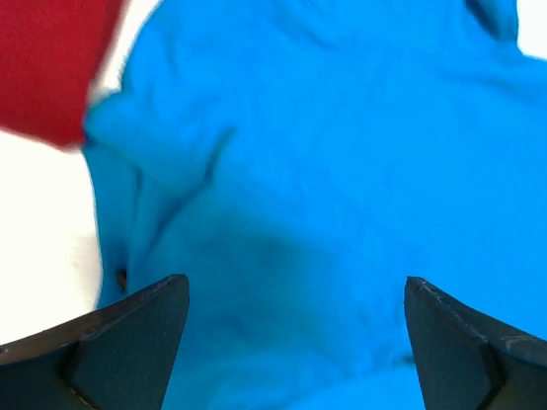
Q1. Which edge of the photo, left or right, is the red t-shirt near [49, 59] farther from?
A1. Right.

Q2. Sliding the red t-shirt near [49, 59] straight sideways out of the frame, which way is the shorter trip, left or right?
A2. Left.

